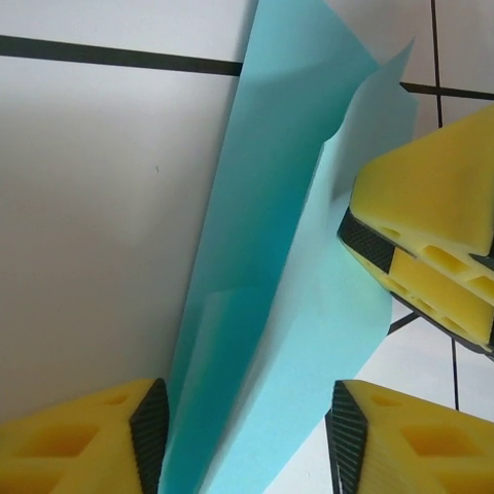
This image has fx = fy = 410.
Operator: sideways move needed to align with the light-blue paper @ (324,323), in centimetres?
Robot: right by 2.7
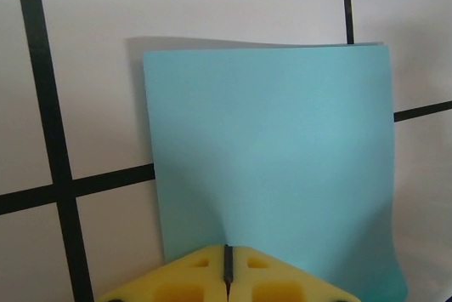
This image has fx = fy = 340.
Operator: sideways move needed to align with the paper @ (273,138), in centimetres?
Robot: right by 1.4
